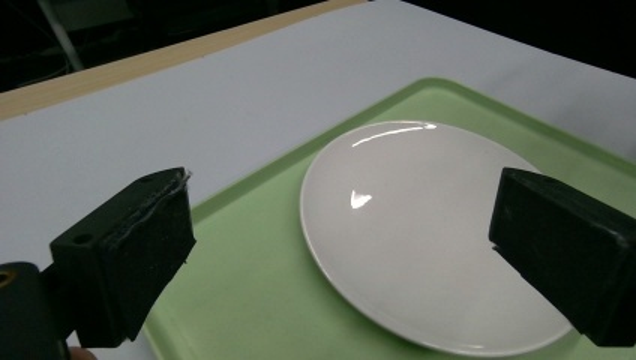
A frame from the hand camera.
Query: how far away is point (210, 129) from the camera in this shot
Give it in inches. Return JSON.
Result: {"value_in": 12.5}
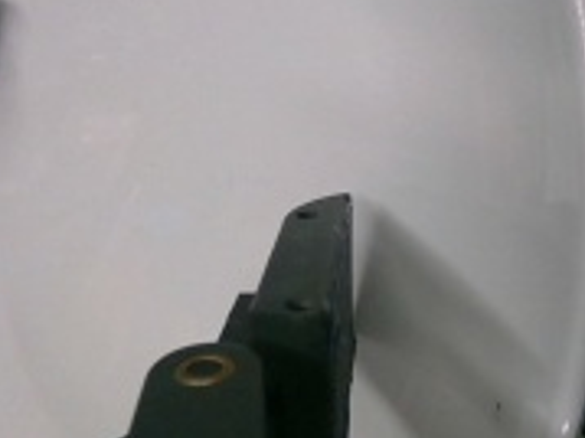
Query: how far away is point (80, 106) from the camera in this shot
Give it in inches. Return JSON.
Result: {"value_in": 6.9}
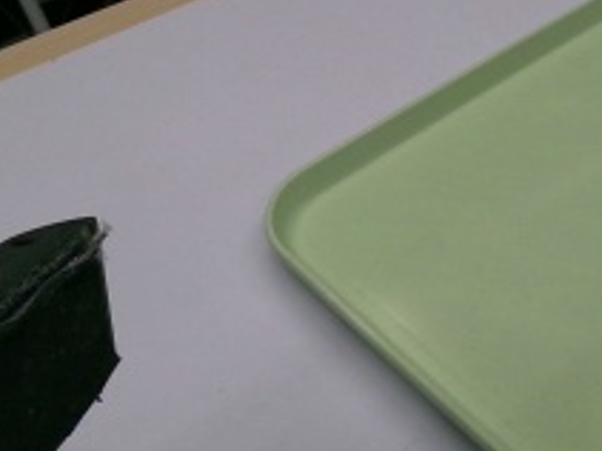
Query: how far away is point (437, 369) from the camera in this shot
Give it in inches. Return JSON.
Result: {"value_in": 7.4}
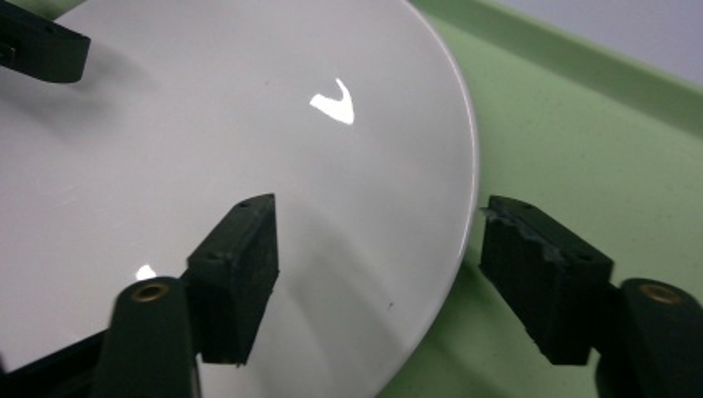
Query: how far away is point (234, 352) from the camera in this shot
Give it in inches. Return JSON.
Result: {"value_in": 2.5}
